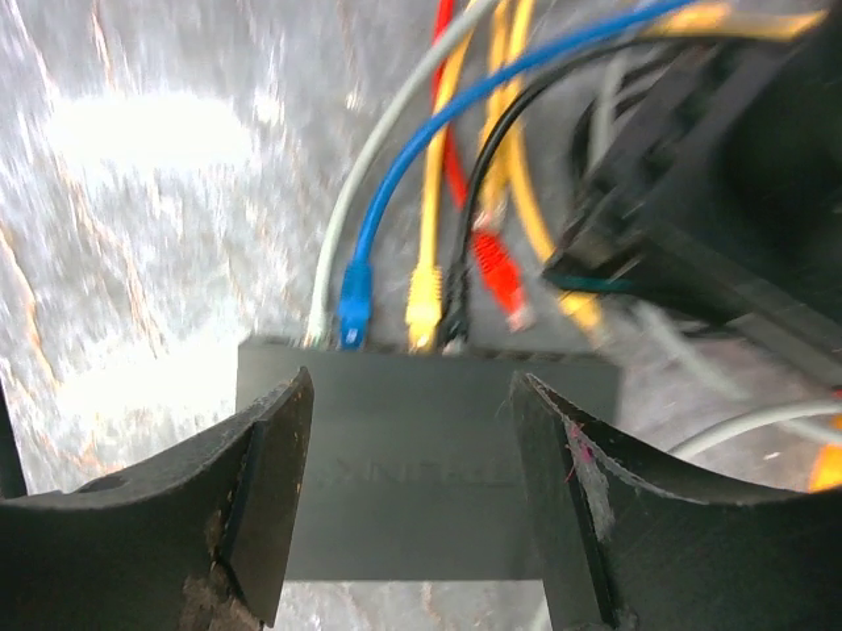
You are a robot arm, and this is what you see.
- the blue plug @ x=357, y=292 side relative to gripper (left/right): left
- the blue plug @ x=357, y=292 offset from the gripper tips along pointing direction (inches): 2.4
